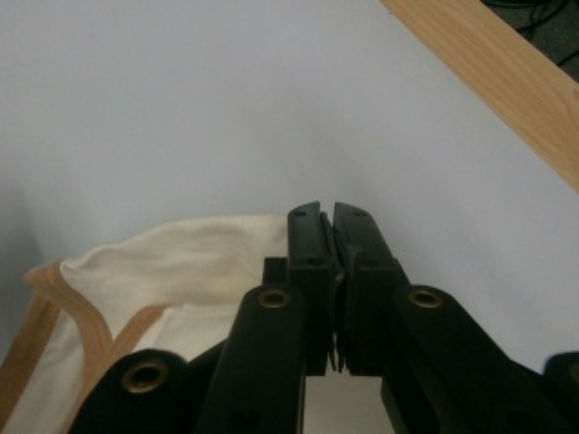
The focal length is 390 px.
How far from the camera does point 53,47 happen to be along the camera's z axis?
26.1 centimetres

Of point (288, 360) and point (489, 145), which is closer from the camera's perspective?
point (288, 360)

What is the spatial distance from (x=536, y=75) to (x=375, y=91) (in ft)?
0.463

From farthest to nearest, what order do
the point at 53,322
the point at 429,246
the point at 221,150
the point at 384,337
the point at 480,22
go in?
1. the point at 480,22
2. the point at 221,150
3. the point at 429,246
4. the point at 53,322
5. the point at 384,337

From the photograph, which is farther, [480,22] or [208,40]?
[480,22]

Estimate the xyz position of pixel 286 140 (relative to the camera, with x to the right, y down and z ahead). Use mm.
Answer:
(-2, -46, 236)

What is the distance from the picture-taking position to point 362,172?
0.228 m

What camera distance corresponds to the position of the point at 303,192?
221 mm

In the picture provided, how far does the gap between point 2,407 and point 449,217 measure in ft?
0.761

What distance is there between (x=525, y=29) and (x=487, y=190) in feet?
4.395

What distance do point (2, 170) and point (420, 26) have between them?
30.9cm

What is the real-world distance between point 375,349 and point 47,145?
226mm

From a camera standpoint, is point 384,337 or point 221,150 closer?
point 384,337

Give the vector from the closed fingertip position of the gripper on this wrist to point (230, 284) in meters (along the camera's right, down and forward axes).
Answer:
(-0.037, 0.027, 0.080)

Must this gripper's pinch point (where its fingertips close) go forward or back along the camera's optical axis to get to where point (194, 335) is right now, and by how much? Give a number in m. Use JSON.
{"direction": "forward", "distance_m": 0.070}

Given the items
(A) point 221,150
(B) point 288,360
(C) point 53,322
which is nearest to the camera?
(B) point 288,360

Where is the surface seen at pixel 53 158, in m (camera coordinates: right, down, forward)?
(-0.135, -0.034, 0.224)

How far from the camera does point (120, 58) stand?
0.259 meters

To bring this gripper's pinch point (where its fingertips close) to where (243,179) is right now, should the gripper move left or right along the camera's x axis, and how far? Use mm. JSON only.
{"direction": "left", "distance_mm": 34}

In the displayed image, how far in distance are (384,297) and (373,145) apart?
171 millimetres

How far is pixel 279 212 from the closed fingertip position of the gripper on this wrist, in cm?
10.3

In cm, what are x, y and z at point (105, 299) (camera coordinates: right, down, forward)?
(-8.8, 4.0, 18.8)

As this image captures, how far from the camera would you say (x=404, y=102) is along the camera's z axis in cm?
25.3

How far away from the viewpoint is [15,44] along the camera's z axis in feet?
0.856

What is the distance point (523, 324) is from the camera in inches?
7.60

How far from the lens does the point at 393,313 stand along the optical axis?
0.235ft

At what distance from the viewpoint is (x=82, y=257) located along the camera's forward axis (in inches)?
7.54
